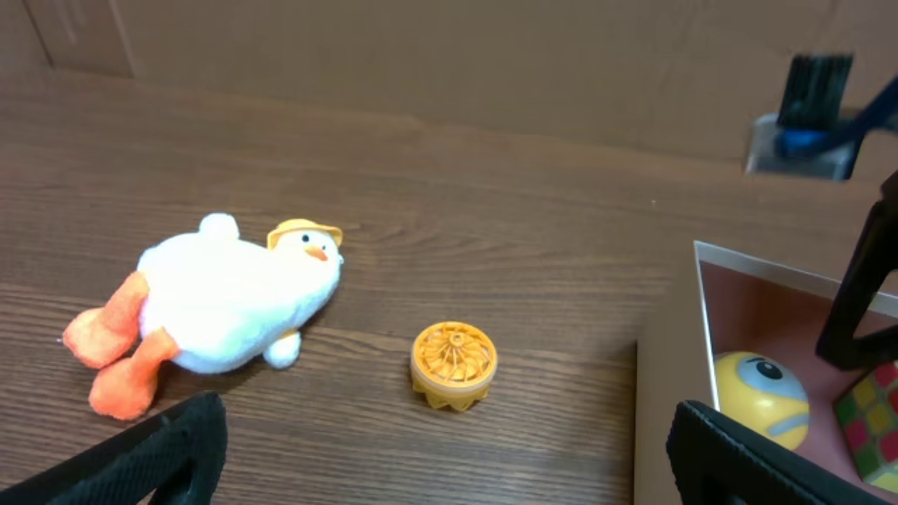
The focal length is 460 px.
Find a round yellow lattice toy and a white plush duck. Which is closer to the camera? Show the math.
Round yellow lattice toy: pixel (453, 349), depth ≈ 27.5 cm
White plush duck: pixel (219, 296), depth ≈ 23.6 cm
Compare the depths: 23.6 < 27.5
Closer: white plush duck
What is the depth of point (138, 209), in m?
0.379
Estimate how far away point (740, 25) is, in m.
0.508
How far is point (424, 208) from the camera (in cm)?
43.3
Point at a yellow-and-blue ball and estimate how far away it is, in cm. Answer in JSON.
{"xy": [762, 394], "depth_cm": 23.7}
